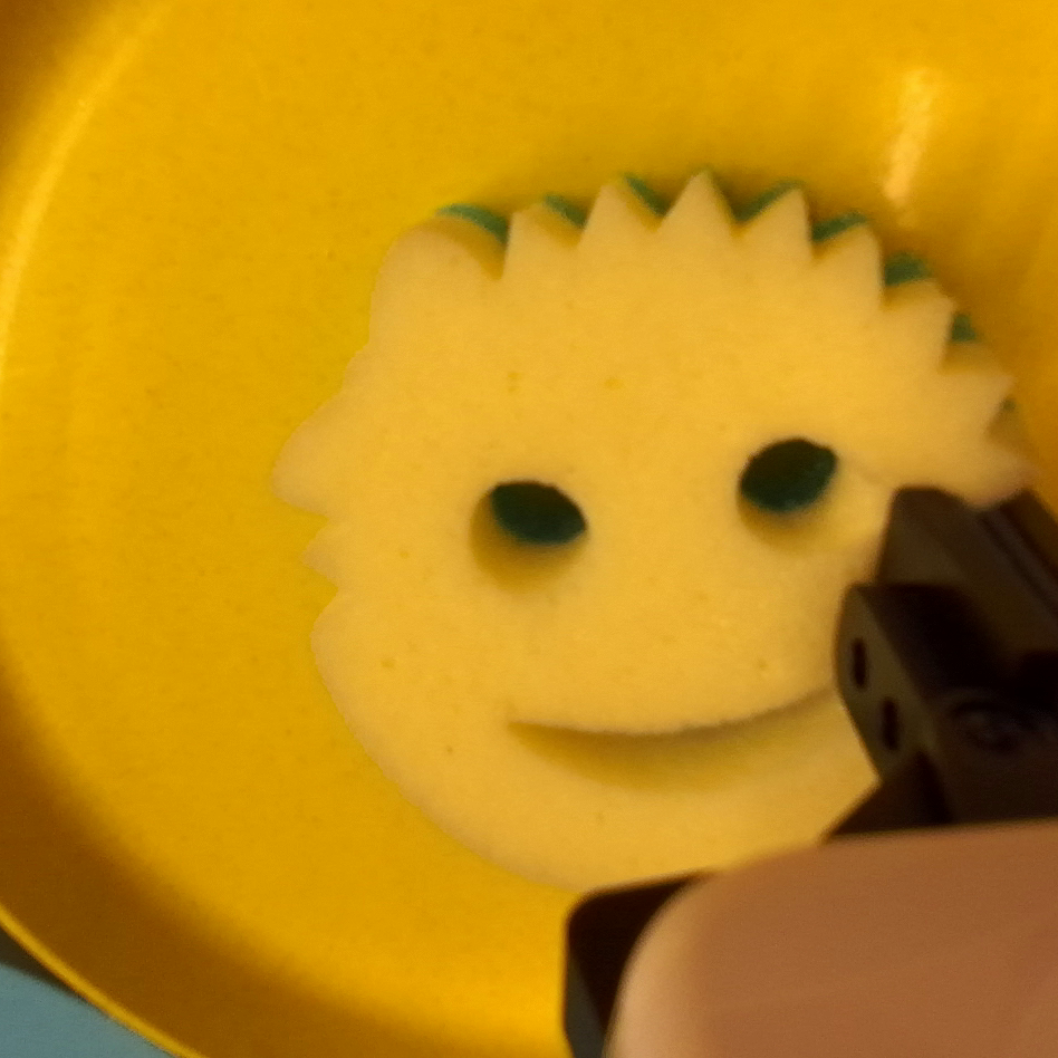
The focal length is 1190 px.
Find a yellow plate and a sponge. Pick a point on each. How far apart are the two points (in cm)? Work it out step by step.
Yellow plate: at (89, 557), depth: about 20.5 cm
Sponge: at (650, 604), depth: about 15.9 cm
Offset in the image plane: about 9.1 cm
Depth offset = 20.5 - 15.9 = 4.6 cm
Total distance = sqrt(offset in the image plane^2 + depth offset^2) = sqrt(9.1^2 + 4.6^2) = 10.2 cm
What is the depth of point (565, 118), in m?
0.172
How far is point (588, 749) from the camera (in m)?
0.172
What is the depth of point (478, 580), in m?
0.161
